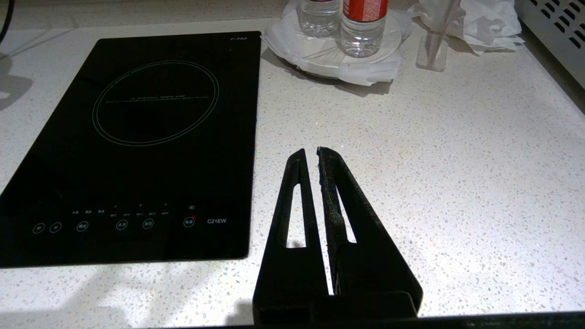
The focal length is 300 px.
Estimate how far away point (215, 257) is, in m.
0.304
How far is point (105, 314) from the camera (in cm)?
28.0
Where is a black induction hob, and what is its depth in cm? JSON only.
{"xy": [129, 190], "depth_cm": 35.3}
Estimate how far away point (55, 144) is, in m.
0.401
